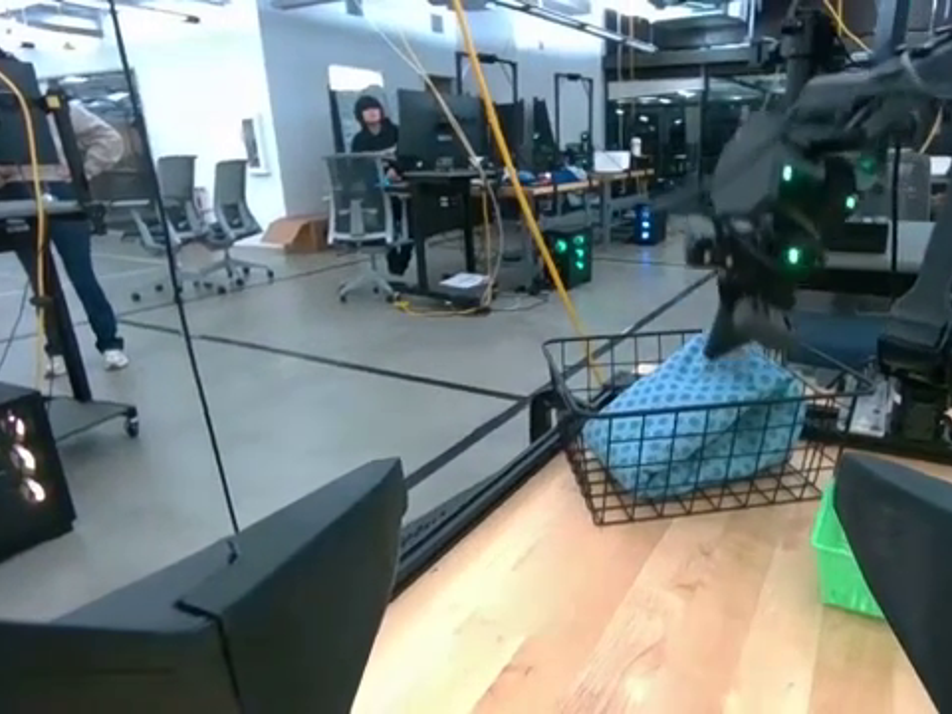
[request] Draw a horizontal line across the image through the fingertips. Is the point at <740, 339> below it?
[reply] No.
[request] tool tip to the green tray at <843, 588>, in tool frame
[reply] Relative to the jaws and in their own frame, the green tray at <843, 588> is 7.8 inches to the right, 10.4 inches down and 11.6 inches forward.
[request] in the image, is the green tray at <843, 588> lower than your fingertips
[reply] Yes.
